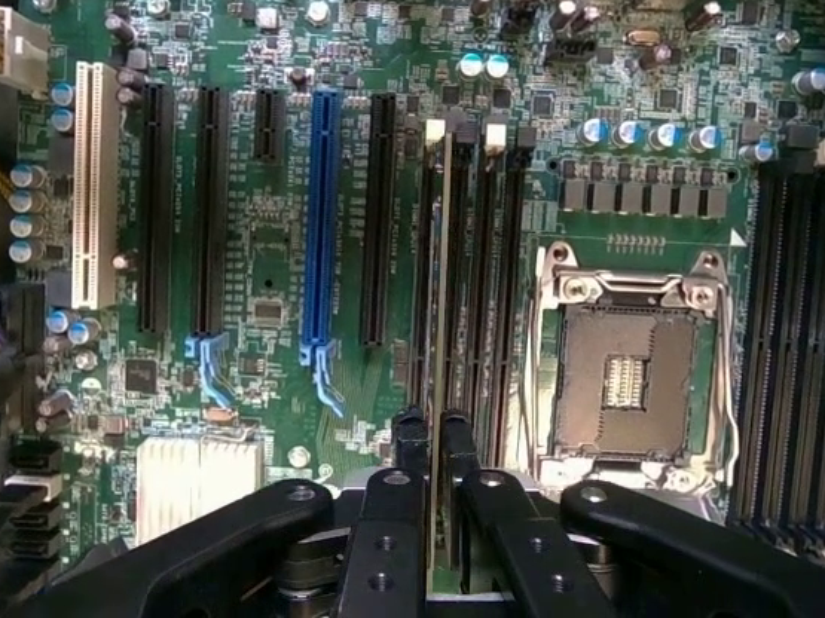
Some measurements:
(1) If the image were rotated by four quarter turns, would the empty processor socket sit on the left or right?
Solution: Right.
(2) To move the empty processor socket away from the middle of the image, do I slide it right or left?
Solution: Right.
